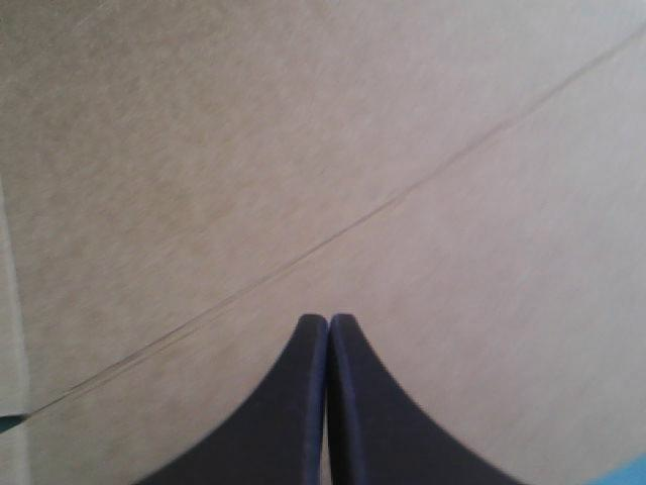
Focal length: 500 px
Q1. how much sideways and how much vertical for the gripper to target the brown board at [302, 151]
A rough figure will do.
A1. Left 13 mm, up 6 mm.

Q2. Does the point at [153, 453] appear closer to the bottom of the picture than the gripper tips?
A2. Yes.

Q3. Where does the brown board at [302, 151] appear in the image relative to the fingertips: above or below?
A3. Above.

